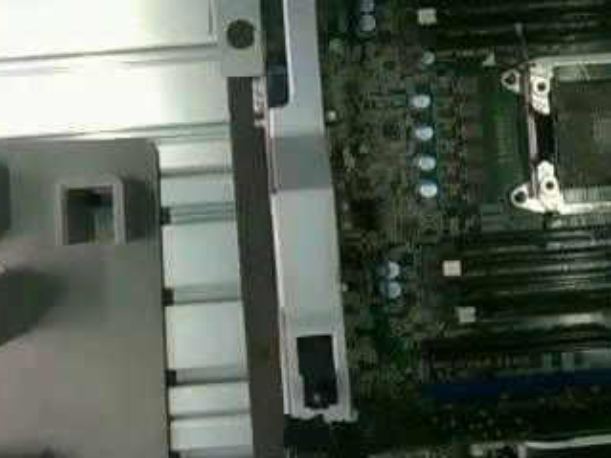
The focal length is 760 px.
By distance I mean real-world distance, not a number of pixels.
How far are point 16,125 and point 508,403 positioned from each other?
0.863ft

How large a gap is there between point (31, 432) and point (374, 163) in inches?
8.19

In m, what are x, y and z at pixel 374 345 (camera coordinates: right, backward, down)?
(0.032, -0.361, 0.054)

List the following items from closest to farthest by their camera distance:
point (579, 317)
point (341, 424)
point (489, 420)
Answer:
point (341, 424) → point (489, 420) → point (579, 317)

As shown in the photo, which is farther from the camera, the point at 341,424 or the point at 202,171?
the point at 202,171

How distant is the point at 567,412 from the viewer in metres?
0.319

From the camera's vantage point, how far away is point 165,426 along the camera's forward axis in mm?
372

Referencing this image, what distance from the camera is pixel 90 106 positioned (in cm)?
36.7

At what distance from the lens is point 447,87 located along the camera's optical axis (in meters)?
0.356

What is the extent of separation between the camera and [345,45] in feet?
1.159

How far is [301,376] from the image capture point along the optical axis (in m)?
0.208

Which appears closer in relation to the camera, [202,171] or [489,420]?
[489,420]

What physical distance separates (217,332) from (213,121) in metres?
0.103

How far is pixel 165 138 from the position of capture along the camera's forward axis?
1.213ft

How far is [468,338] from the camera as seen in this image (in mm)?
360

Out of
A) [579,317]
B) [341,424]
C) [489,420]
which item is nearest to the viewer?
[341,424]

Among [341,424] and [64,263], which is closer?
[341,424]

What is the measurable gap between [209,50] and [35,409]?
0.193m

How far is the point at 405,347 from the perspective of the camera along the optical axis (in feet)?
1.186

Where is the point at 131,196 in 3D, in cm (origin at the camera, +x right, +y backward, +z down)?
(-8.5, -36.5, -1.6)

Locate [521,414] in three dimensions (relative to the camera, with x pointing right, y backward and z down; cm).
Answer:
(8.9, -32.2, 7.6)

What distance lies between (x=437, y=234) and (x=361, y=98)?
2.89 inches

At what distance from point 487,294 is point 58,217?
0.197 metres
